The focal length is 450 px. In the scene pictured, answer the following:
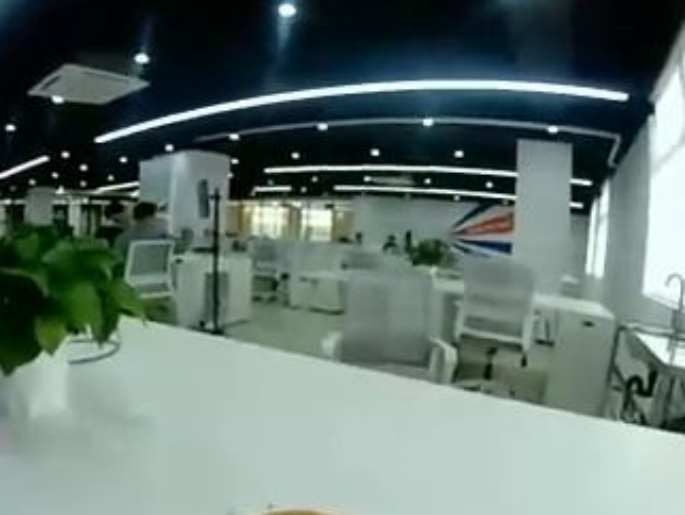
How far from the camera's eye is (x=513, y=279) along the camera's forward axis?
8.625 ft

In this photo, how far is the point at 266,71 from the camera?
4024mm

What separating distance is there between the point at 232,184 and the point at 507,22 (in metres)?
3.987

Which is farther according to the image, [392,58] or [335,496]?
[392,58]

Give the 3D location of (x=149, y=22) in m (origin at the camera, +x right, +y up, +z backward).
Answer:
(-1.443, 1.945, -3.008)

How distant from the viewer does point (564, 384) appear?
2.523m

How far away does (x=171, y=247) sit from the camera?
3.756m

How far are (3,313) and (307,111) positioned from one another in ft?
16.534

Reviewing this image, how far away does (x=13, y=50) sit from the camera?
2858 mm

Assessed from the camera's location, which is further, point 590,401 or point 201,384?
point 590,401

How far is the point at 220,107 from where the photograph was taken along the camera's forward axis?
459.6cm

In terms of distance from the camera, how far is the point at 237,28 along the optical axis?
3256 mm

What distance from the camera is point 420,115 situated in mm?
4899

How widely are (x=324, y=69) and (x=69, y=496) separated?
4.114m

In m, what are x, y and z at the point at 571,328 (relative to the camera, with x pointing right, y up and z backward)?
(1.413, -0.380, -2.511)

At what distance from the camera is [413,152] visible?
5.461 metres

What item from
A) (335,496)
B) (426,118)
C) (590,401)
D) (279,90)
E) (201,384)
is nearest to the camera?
(335,496)

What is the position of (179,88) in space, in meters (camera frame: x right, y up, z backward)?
(-1.622, 1.823, -4.258)

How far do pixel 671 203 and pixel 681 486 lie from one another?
9.699ft

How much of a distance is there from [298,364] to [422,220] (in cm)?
441.6

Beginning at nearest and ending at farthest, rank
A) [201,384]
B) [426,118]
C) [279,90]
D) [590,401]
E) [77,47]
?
[201,384]
[590,401]
[77,47]
[279,90]
[426,118]

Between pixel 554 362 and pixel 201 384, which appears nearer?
pixel 201 384

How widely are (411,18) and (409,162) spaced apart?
97.16 inches
